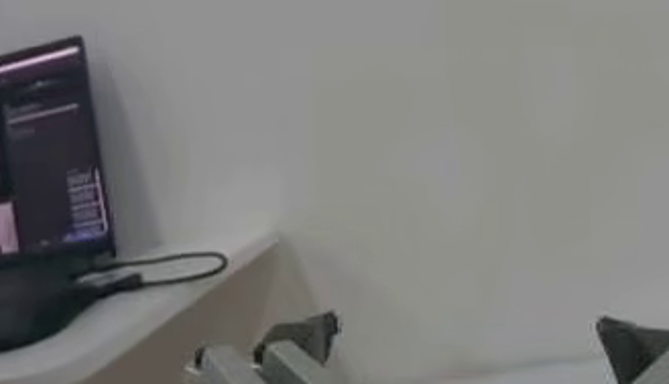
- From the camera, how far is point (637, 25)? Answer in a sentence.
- That's 61.3 cm.
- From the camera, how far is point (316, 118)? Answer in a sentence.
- That's 73.0 cm.
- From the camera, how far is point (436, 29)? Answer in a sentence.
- That's 67.8 cm.
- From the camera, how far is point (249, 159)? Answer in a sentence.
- That's 76.0 cm.
